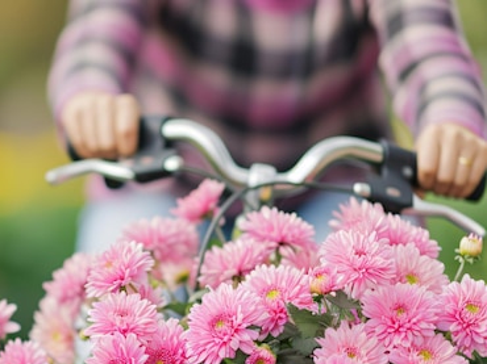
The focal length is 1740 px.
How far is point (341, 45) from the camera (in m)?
2.094
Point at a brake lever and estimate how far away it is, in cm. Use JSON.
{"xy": [412, 203], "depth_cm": 174.5}
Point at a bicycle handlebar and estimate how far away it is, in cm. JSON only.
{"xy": [283, 184], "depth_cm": 170.3}
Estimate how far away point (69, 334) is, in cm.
168.2
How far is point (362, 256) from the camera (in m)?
1.488
